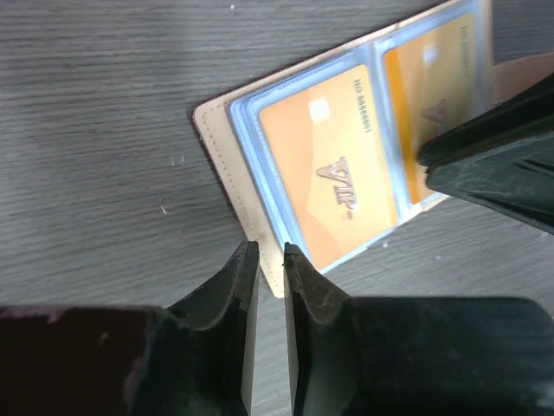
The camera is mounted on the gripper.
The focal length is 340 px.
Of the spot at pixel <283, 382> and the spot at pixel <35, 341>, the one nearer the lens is the spot at pixel <35, 341>.
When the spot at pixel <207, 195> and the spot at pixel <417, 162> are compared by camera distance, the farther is the spot at pixel <417, 162>.
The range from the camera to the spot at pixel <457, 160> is 15 cm.
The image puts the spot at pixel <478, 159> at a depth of 14 cm.
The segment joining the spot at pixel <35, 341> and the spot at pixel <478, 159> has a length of 16 cm.
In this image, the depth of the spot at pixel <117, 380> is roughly 3 cm.
